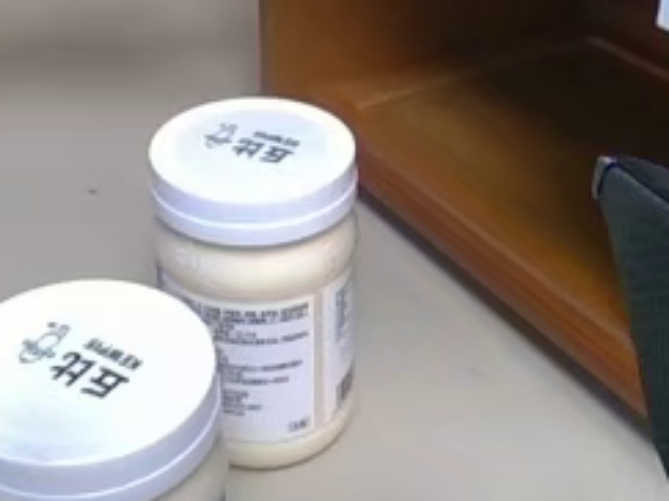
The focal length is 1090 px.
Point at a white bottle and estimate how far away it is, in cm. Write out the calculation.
Position in the image: (251, 174)
Opposite edges: (254, 100), (254, 466)
Size in the image = 466 - 100 = 366 px
Real size ≈ 9.7 cm
Distance from the camera = focal length · real size / size in the image = 1090 · 9.7 / 366 = 28.9 cm
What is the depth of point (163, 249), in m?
0.274
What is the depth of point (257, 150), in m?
0.274
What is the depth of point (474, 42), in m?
0.435
